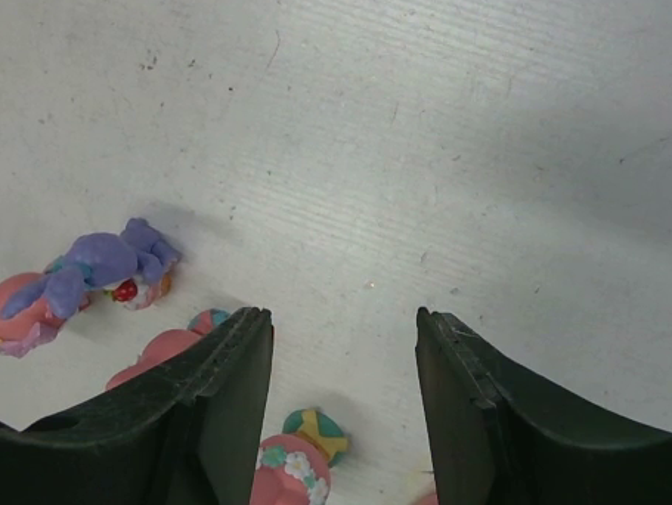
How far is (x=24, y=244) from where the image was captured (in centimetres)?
36.4

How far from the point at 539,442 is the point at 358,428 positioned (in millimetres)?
271

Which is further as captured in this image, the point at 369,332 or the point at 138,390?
the point at 369,332

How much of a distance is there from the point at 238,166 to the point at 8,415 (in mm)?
255

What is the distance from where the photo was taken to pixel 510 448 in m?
0.072

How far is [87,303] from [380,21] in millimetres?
238

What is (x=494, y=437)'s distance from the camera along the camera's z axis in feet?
0.258

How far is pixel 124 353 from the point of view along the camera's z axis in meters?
0.360

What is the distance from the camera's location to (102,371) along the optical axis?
369 millimetres

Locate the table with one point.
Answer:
(344, 327)

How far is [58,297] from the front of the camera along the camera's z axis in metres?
0.256

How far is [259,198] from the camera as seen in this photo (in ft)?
1.005

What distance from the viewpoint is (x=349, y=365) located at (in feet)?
1.030

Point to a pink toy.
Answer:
(163, 347)

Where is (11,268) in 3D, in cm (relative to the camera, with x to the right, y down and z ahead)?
(-20.7, 1.0, 37.2)

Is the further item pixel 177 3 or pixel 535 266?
pixel 177 3

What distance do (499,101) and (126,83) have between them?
199 mm

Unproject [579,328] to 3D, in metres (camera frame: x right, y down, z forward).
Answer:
(0.114, 0.035, 0.272)
